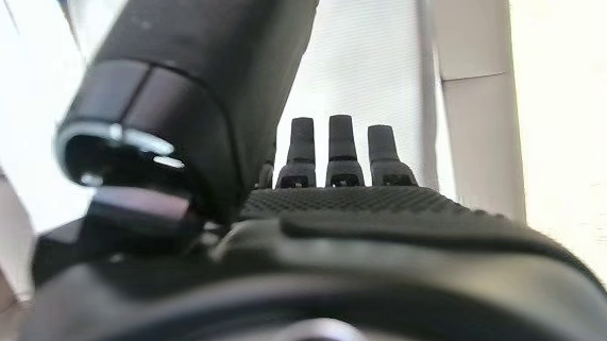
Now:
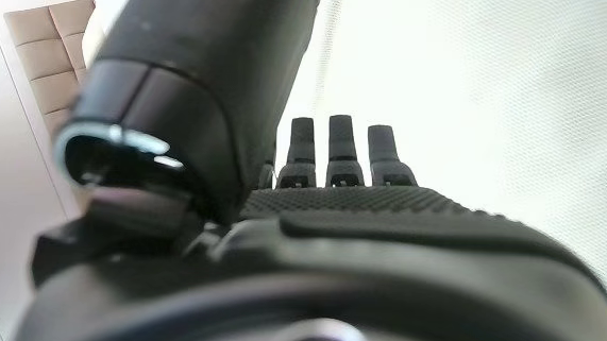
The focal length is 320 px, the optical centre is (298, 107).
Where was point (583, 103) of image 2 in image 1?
[359, 94]
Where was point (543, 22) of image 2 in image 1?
[339, 29]
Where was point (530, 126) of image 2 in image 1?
[324, 108]
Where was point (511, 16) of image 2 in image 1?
[317, 19]
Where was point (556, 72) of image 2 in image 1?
[344, 69]
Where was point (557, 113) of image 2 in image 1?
[342, 99]
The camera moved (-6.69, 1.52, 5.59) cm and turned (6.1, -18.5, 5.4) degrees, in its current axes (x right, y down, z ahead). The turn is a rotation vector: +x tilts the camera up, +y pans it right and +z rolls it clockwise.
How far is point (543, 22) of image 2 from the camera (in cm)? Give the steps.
Match in image 1: (339, 29)
Lens distortion: small
Without the rotation = (339, 29) rotated by (-6.1, 18.5, -5.4) degrees = (444, 50)
Parallax in x = 444 − 543 = -99 px
Pixels from centre = 444 − 298 = 146 px
Depth = (focal length × move right − pixels from centre × move ahead) / parallax = (320 × (-6.69) − 146 × 5.59) / (-99) = (-2140.8 − 816.14) / (-99) = -2956.94 / (-99) = 29.9 cm
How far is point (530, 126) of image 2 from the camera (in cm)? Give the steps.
Match in image 1: (324, 108)
Lens distortion: small
Without the rotation = (324, 108) rotated by (-6.1, 18.5, -5.4) degrees = (437, 136)
Parallax in x = 437 − 530 = -93 px
Pixels from centre = 437 − 298 = 139 px
Depth = (focal length × move right − pixels from centre × move ahead) / parallax = (320 × (-6.69) − 139 × 5.59) / (-93) = (-2140.8 − 777.01) / (-93) = -2917.81 / (-93) = 31.4 cm
